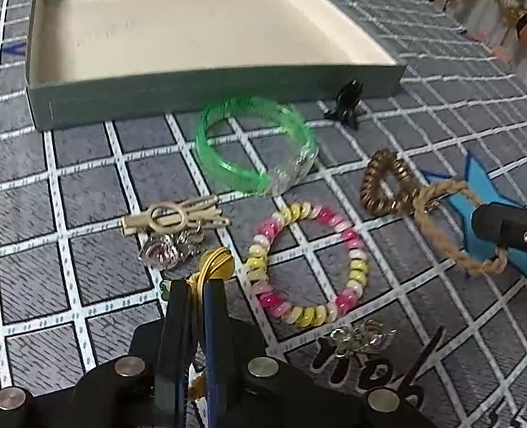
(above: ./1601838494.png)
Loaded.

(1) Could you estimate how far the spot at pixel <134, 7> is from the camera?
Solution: 31.2 centimetres
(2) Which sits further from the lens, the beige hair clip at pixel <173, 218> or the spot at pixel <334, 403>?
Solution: the beige hair clip at pixel <173, 218>
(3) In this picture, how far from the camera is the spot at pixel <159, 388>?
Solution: 6.8 centimetres
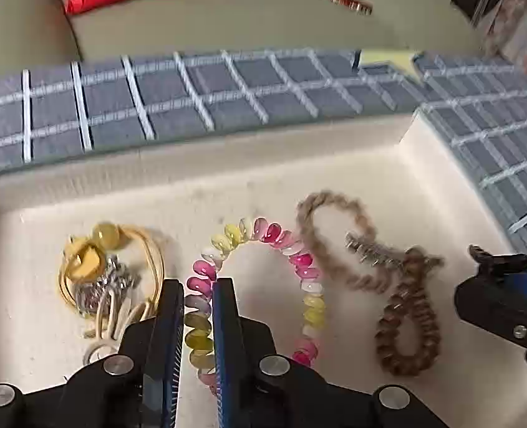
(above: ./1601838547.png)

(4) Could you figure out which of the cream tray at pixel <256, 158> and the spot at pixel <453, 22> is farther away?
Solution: the spot at pixel <453, 22>
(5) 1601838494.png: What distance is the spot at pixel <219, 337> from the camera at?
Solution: 8.7 centimetres
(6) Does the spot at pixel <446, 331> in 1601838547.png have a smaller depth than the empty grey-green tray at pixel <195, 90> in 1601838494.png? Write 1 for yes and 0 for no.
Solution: 1
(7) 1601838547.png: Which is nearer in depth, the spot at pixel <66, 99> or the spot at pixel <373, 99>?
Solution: the spot at pixel <66, 99>
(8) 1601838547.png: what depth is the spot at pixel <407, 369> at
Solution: 16.4 centimetres
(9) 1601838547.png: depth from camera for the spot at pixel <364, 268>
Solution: 19.6 centimetres
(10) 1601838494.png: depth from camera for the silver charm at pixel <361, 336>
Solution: 17.6 centimetres
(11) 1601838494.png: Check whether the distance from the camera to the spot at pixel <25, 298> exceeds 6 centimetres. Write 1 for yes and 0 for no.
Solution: 1
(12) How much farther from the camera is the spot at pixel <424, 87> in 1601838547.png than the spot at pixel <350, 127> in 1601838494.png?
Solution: 5.5 centimetres
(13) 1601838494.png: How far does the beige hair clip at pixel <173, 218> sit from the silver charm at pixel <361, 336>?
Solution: 11.0 centimetres
